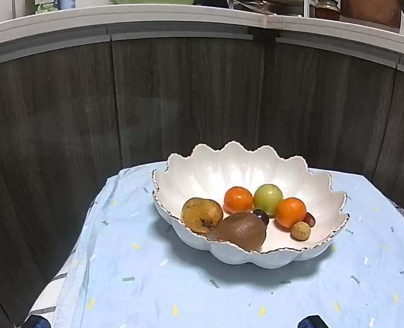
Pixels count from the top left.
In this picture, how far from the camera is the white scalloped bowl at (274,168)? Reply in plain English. The distance from the camera to the white scalloped bowl at (274,168) is 521 millimeters.
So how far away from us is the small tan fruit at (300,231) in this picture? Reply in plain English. Along the camera's viewing axis, the small tan fruit at (300,231) is 389 millimeters out.
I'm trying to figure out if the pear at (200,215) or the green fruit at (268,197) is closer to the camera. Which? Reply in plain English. In the depth comparison of the pear at (200,215) and the green fruit at (268,197), the closer one is the pear.
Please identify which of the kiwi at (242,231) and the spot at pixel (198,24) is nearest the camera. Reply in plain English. Weighing the kiwi at (242,231) against the spot at pixel (198,24) for camera distance, the nearer is the kiwi at (242,231).
